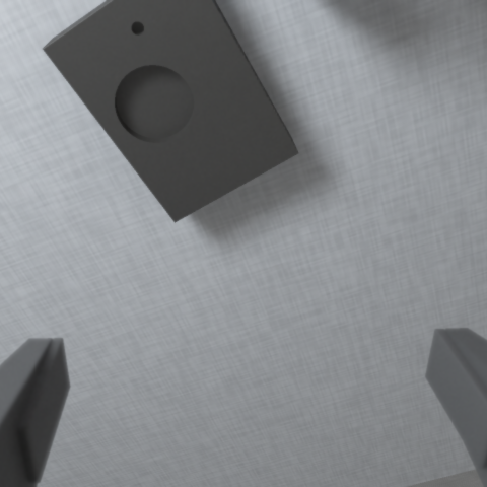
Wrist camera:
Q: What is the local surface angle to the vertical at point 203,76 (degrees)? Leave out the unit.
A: 90
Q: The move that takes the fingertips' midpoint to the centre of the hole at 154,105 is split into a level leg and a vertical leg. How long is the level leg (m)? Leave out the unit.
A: 0.034
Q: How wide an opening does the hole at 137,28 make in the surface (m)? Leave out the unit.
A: 0.007
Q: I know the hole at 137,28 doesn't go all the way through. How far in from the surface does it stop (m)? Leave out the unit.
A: 0.005
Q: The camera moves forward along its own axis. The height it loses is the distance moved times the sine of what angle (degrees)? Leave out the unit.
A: 57
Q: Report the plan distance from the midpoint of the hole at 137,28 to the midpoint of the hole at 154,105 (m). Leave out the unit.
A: 0.042
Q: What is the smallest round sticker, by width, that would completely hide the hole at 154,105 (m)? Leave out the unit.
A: 0.045
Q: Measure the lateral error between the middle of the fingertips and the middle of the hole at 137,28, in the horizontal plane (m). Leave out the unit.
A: 0.053
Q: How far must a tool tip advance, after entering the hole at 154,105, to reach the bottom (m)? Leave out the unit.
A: 0.007
